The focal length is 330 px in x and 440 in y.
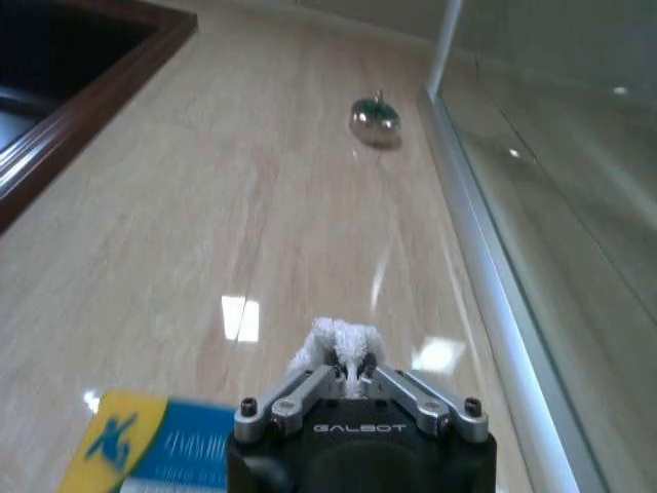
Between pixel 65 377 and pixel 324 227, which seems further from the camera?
pixel 324 227

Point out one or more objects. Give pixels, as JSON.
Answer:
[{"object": "towel", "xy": [339, 338]}]

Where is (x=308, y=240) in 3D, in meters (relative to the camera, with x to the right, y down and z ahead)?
(-0.027, -0.011, 0.404)

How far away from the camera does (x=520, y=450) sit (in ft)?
0.941

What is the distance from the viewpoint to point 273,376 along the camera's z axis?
291 mm

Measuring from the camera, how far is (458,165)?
1.650 feet

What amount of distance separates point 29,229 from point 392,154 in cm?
49.2

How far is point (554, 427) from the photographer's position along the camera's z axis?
10.51 inches

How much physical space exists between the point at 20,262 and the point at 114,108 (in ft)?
0.798

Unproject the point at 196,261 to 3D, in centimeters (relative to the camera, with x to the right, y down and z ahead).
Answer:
(-14.5, 0.7, 35.9)

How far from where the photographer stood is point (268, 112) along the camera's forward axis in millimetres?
588

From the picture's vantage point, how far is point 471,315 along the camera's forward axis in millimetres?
371

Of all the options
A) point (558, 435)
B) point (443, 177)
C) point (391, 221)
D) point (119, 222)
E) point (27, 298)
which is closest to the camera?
point (558, 435)

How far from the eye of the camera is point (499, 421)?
0.295 metres

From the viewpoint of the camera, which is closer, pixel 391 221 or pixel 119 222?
pixel 119 222

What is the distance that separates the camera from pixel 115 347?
28.7 centimetres

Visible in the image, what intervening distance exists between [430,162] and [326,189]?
0.215m

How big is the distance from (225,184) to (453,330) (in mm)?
314
